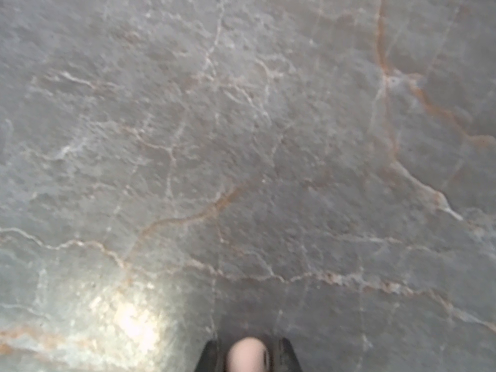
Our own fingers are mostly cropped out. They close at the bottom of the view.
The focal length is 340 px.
With respect to the gripper tips, the lateral displacement of the pale pink earbud is 0.2 cm to the right.
The vertical component of the pale pink earbud's offset from the gripper axis, in the wrist image, is 0.2 cm up.
